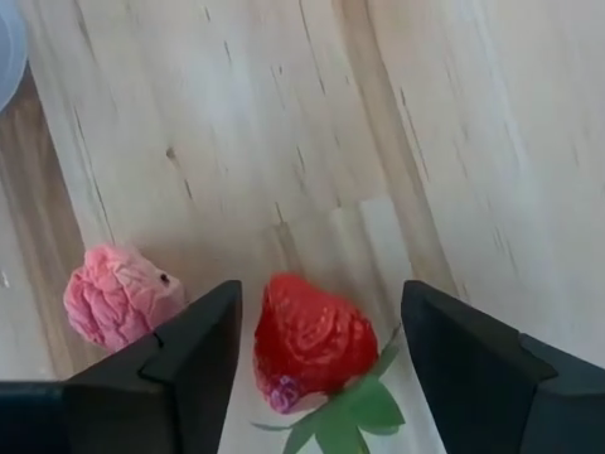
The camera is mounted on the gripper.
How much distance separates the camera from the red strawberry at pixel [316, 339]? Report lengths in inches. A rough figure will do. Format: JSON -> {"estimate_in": 4}
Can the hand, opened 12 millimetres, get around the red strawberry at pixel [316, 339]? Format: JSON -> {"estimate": false}
